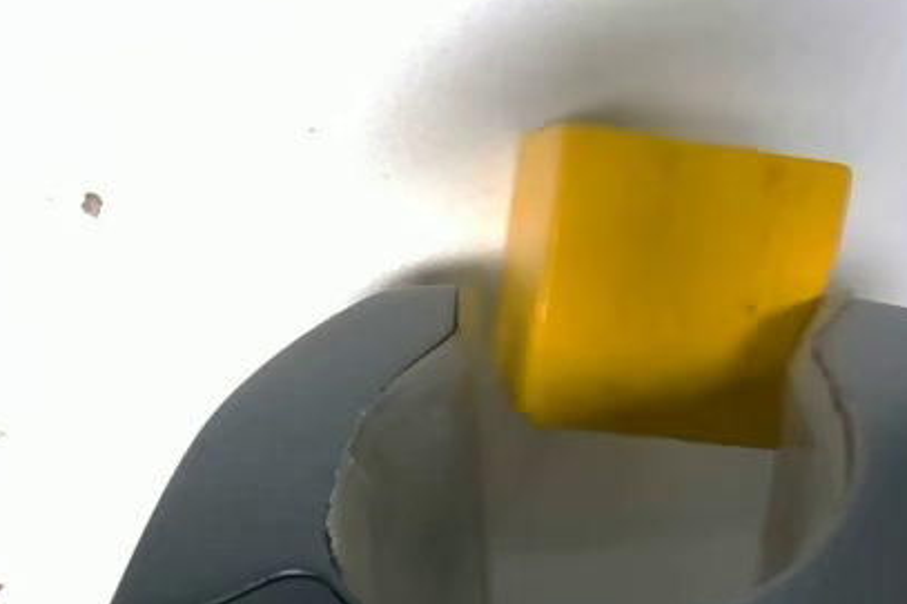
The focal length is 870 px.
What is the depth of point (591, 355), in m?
0.115
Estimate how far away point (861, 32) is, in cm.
14.7
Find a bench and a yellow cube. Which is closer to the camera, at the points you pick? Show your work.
Bench: pixel (94, 41), depth ≈ 13.8 cm
Yellow cube: pixel (674, 275), depth ≈ 11.3 cm
Depths: 11.3 < 13.8
Answer: yellow cube
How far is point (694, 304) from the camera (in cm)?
11.4
